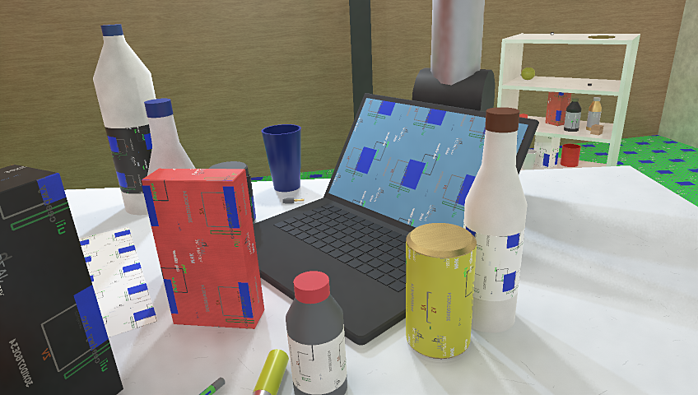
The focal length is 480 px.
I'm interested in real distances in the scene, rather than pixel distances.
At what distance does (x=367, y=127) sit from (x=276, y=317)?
15.26 inches

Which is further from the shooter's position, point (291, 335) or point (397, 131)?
point (397, 131)

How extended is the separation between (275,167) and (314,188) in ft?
0.28

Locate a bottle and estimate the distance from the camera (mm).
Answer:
(125,113), 770 mm

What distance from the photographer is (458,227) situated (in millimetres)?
470

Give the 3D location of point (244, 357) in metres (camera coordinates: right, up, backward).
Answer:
(-0.107, -0.164, -0.491)

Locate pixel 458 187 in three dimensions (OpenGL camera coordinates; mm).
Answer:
(154, 14, -670)

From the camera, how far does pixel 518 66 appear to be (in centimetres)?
243.9

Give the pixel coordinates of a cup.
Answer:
(283, 155)

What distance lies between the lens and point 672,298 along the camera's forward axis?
0.55 metres

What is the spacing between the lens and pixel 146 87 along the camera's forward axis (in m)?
0.78

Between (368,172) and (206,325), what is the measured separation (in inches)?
14.40

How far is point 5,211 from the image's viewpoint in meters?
0.34

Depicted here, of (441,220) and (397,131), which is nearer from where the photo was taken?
(441,220)

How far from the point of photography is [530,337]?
499mm

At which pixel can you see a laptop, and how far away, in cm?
(379, 206), 75.4 cm

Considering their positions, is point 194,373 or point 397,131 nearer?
point 194,373

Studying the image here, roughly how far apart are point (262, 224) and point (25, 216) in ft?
1.35

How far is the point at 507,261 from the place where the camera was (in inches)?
18.72

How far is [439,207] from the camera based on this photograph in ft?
2.24
